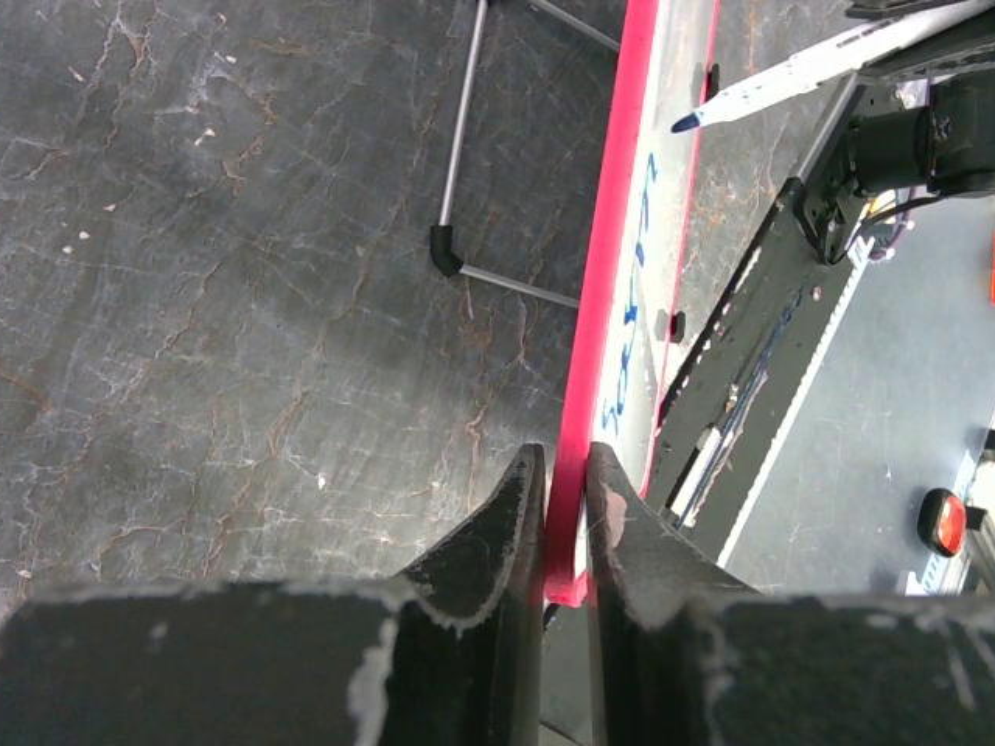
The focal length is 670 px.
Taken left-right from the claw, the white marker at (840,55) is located 0.069 m right.
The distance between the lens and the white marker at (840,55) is 0.165 m.
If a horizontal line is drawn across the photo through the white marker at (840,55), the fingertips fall below it.
